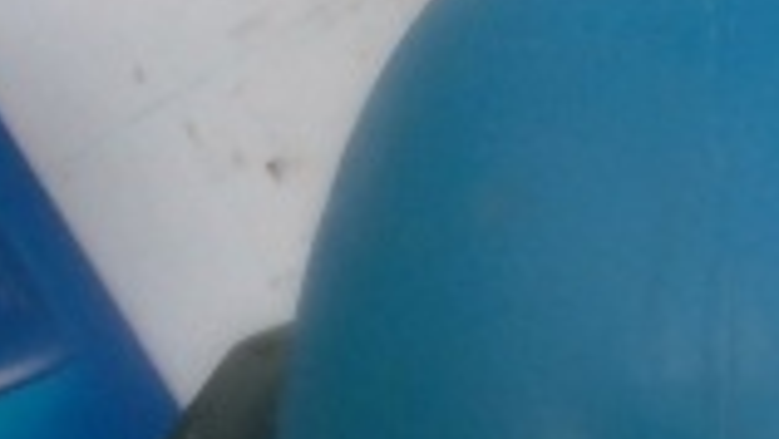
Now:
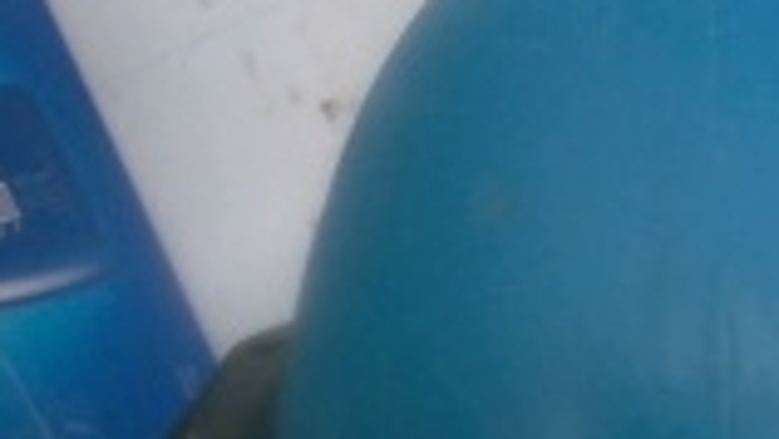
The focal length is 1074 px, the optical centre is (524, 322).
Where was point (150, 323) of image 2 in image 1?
[118, 402]
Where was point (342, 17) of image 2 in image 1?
[277, 75]
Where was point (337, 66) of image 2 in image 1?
[278, 125]
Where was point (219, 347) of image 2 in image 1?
hidden
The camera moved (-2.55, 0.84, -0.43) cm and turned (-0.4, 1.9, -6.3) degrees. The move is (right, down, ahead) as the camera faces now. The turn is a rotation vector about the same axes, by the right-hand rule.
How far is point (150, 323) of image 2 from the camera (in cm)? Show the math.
In image 1: (118, 402)
Lens distortion: small
Corrected for the turn = (118, 402) rotated by (0.4, -1.9, 6.3) degrees = (71, 348)
Shift in x = 71 - 150 = -79 px
Pixels from centre = 71 - 524 = -453 px
Depth = (focal length · move right - pixels from centre · move ahead) / shift = (1074 · (-2.55) - (-453) · (-0.43)) / (-79) = (-2738.7 - 194.79) / (-79) = -2933.49 / (-79) = 37.1 cm
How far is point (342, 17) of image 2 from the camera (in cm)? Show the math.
In image 1: (277, 75)
Lens distortion: small
Corrected for the turn = (277, 75) rotated by (0.4, -1.9, 6.3) degrees = (268, 37)
Shift in x = 268 - 342 = -74 px
Pixels from centre = 268 - 524 = -256 px
Depth = (focal length · move right - pixels from centre · move ahead) / shift = (1074 · (-2.55) - (-256) · (-0.43)) / (-74) = (-2738.7 - 110.08) / (-74) = -2848.78 / (-74) = 38.5 cm
